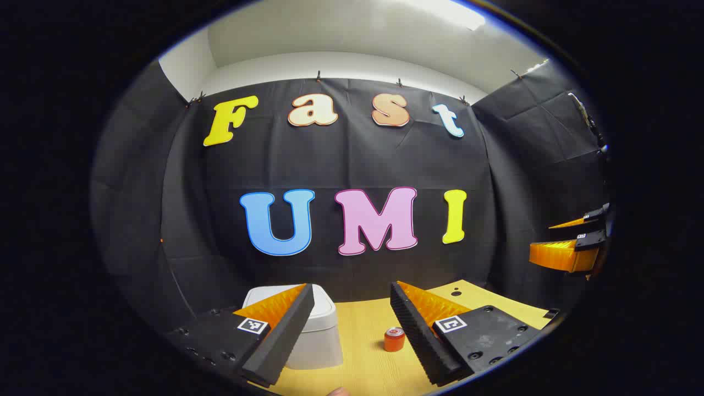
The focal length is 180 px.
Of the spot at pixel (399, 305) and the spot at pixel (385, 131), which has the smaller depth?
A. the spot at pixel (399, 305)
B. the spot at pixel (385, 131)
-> A
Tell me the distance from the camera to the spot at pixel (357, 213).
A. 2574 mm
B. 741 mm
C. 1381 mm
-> B
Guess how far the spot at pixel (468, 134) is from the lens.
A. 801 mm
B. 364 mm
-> A
